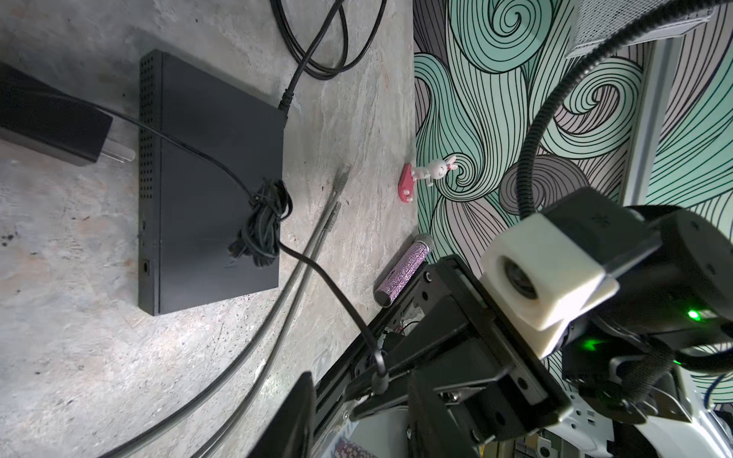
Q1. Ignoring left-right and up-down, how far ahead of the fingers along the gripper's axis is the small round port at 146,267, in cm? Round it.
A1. ~9 centimeters.

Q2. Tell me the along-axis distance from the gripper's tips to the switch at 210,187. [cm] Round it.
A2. ~13 centimeters.

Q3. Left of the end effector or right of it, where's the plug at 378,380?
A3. Right.

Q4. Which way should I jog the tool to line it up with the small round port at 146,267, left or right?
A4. Left.

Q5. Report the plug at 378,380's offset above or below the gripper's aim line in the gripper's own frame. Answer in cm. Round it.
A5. The up/down offset of the plug at 378,380 from the tool axis, in gripper coordinates, is 3 centimeters down.

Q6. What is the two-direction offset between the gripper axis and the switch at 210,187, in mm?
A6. It's 109 millimeters to the left and 32 millimeters up.

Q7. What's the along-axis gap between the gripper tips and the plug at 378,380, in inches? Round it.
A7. ~1 inch.

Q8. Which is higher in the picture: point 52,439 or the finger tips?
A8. The finger tips are higher in the picture.

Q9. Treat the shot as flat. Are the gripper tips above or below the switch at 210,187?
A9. The gripper tips appear below the switch at 210,187 in the shot.

